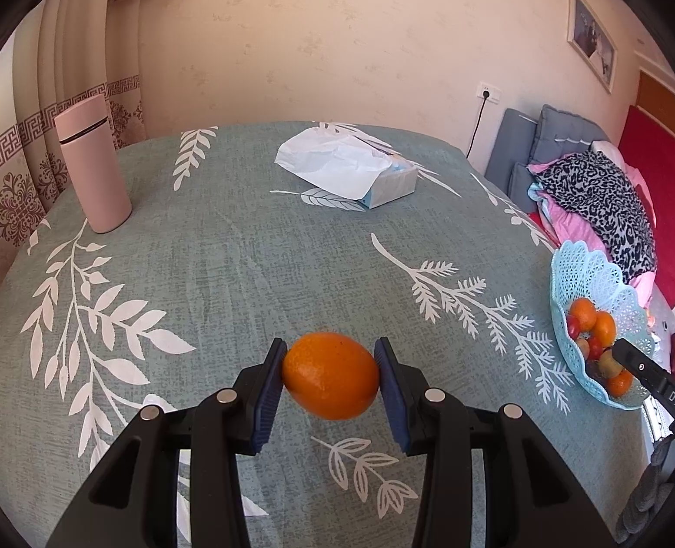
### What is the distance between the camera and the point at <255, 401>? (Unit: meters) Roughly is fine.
The camera is separated from the point at <255, 401> by 0.07 meters.

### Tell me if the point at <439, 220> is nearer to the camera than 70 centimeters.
yes

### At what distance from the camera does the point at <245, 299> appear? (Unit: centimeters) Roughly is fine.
The distance between the lens and the point at <245, 299> is 20 centimeters.

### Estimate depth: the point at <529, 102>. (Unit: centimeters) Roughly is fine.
The point at <529, 102> lies at roughly 104 centimeters from the camera.

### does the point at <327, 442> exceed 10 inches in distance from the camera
no

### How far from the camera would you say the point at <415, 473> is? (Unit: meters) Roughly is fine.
The range from the camera to the point at <415, 473> is 0.13 meters.

